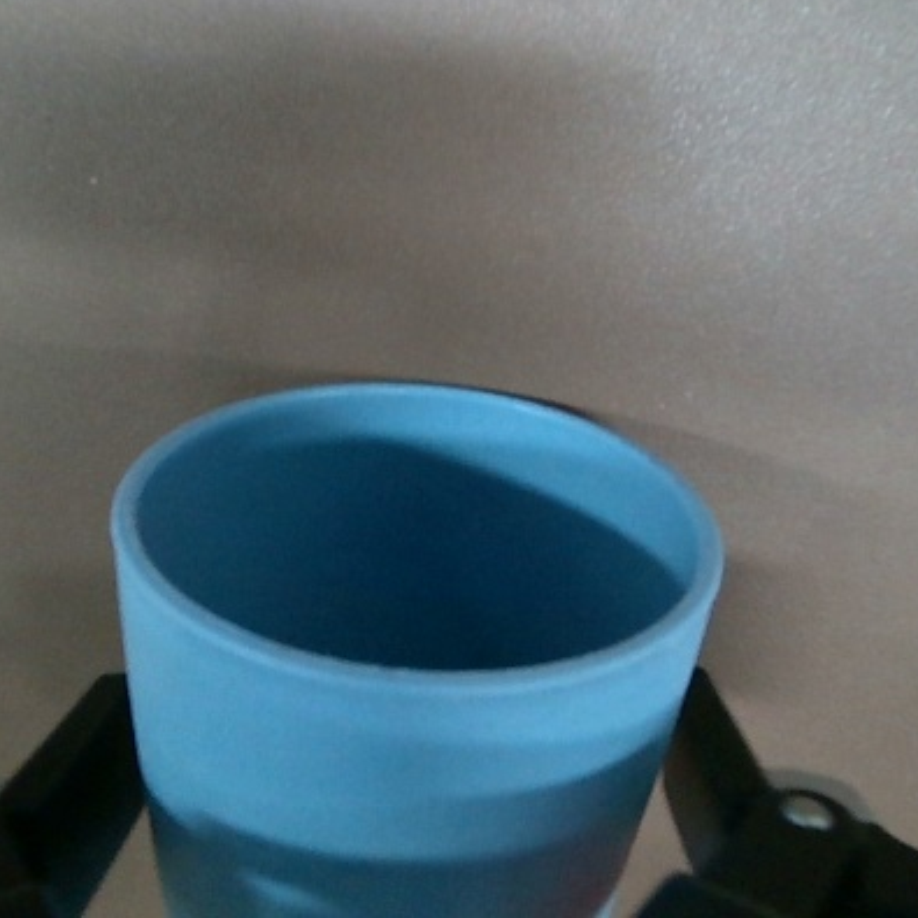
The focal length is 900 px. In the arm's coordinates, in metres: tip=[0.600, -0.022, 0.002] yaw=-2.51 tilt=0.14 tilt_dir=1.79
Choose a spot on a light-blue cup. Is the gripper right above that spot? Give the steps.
Light-blue cup: pixel (417, 605)
Where the gripper would land: (407, 689)
Error right in the picture: about 0.002 m
Error up in the picture: about 0.017 m
Picture right, in the arm's axes = (cos(yaw), sin(yaw)) = (cos(-2.51), sin(-2.51)) = (-0.807, -0.590)
Picture up, in the arm's axes = (-sin(yaw), cos(yaw)) = (0.590, -0.807)
Move = error right * picture right + error up * picture up = 0.002 * (-0.807, -0.590) + 0.017 * (0.590, -0.807) = (0.008, -0.015) m
Goal = tip + move = (0.600, -0.022) + (0.008, -0.015) = (0.608, -0.037) m
Distance to move = sqrt(0.008^2 + (-0.015)^2) = 0.017 m
Lined up (within 0.02 m)? 0.017 < 0.02, so yes
